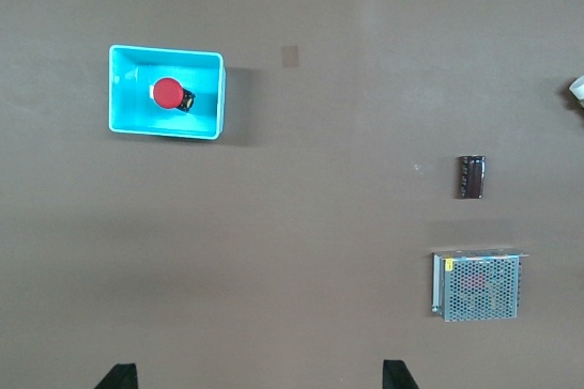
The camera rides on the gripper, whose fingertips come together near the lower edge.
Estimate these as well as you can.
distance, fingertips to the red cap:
17.5 inches
